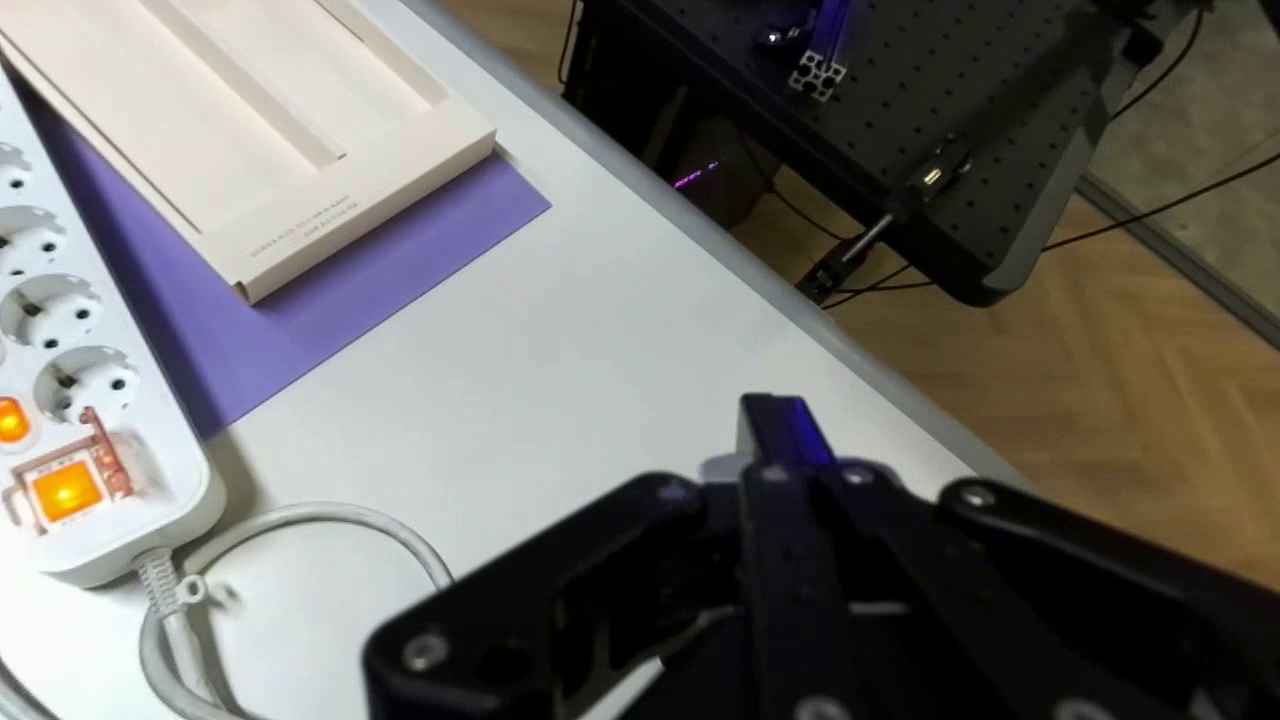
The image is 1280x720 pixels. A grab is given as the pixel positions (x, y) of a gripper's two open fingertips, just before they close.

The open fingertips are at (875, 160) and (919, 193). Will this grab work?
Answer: No

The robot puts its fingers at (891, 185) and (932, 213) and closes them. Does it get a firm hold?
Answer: Yes

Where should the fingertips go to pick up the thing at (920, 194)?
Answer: [[911, 164], [949, 196]]

